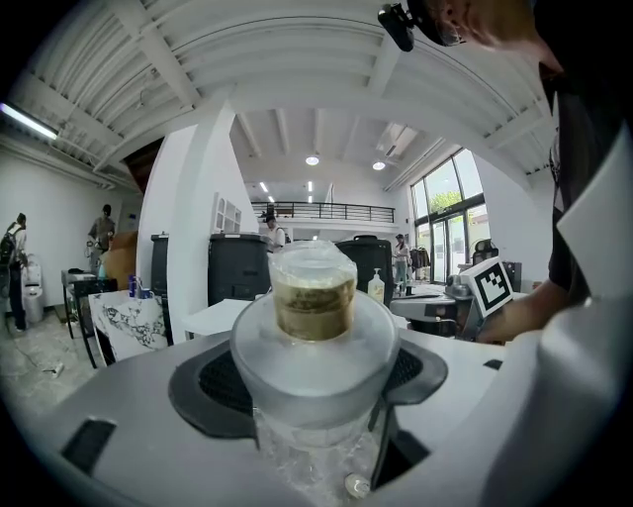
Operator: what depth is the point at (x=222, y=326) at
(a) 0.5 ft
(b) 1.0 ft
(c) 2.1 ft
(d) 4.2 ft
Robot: c
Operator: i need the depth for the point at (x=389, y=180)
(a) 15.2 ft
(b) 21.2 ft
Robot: b
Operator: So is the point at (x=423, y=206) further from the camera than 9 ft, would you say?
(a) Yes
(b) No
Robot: a
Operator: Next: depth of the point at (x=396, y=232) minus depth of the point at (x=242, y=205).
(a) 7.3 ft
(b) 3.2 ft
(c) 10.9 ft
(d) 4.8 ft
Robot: c
